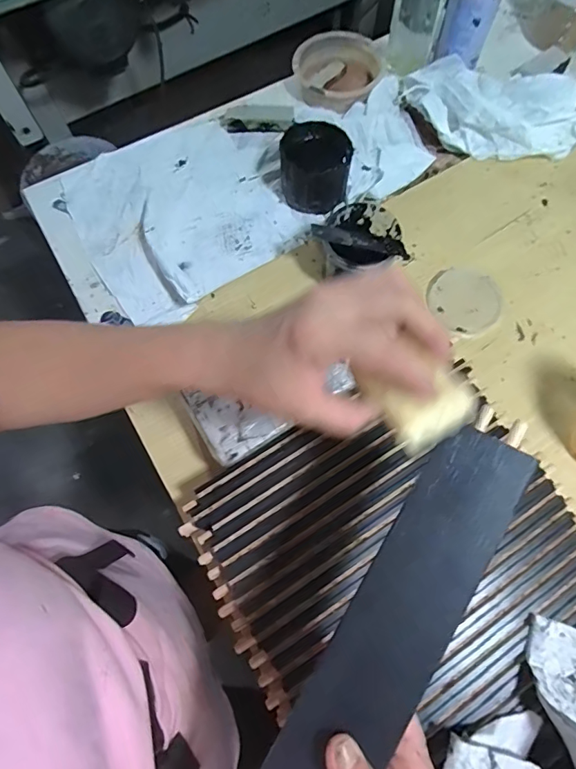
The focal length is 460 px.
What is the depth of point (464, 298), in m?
0.524
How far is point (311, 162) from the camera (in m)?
0.544
